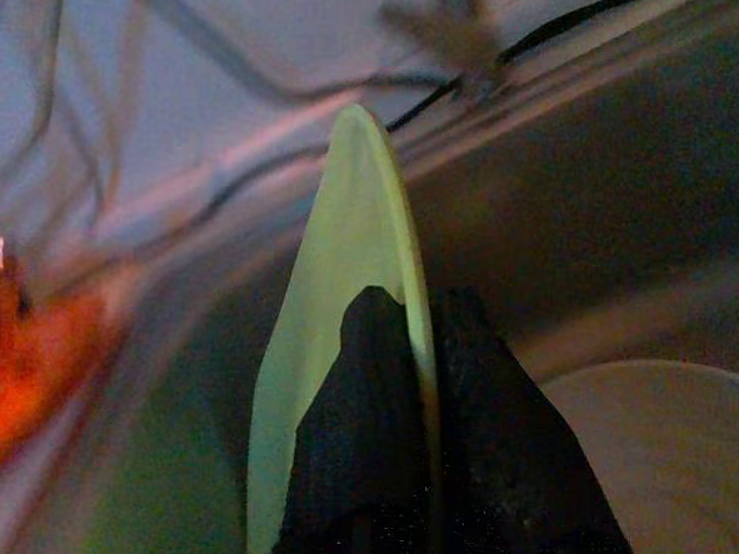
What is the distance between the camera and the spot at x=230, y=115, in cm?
36.1cm from the camera.
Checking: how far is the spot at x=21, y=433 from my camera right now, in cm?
Estimated at 25.5cm.
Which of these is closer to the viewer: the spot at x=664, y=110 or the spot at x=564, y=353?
The spot at x=664, y=110 is closer to the camera.
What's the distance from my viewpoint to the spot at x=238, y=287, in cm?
That's 30.6cm.
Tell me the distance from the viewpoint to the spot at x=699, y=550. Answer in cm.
Its depth is about 25.6cm.
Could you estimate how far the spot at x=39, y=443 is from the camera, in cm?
Its depth is about 24.7cm.
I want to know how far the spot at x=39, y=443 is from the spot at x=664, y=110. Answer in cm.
Estimated: 38.1cm.
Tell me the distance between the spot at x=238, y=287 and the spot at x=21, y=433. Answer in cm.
Just about 13.2cm.
